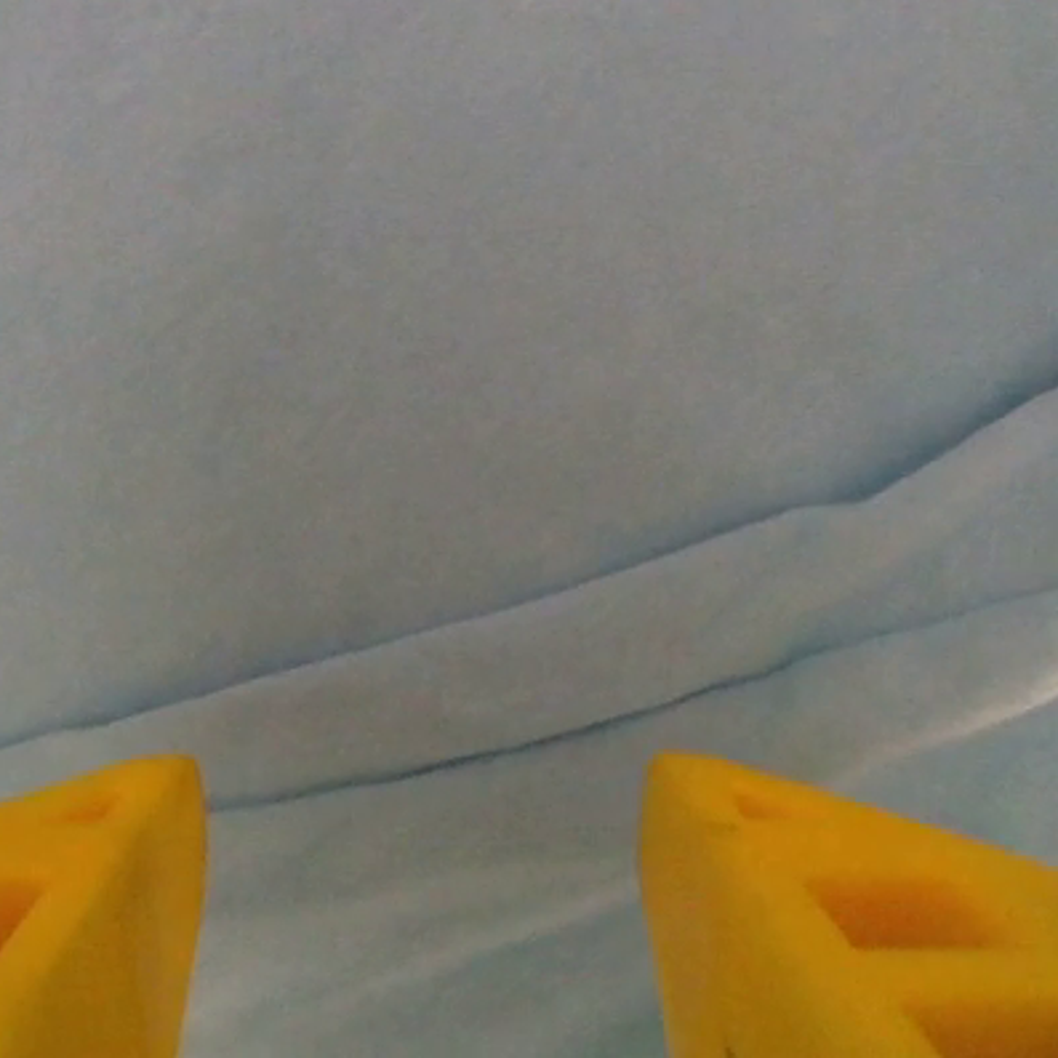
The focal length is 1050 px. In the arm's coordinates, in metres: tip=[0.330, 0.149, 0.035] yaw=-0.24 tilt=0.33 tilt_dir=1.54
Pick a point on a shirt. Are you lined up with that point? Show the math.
Shirt: at (435, 686)
Spot straight below the gripper: (435, 713)
Offset right in the picture ≈ 0.000 m
Offset up in the picture ≈ 0.003 m
Picture right, in the arm's axes = (cos(yaw), sin(yaw)) = (cos(-0.24), sin(-0.24)) = (0.971, -0.238)
Picture up, in the arm's axes = (-sin(yaw), cos(yaw)) = (0.238, 0.971)
Move = offset right × picture right + offset up × picture up = 0.000 × (0.971, -0.238) + 0.003 × (0.238, 0.971) = (0.001, 0.003) m
New position = tip + move = (0.330, 0.149) + (0.001, 0.003) = (0.331, 0.152) m
Distance to move = √(0.001² + 0.003²) = 0.003 m
Lined up (within 0.02 m)? 0.003 < 0.02, so yes
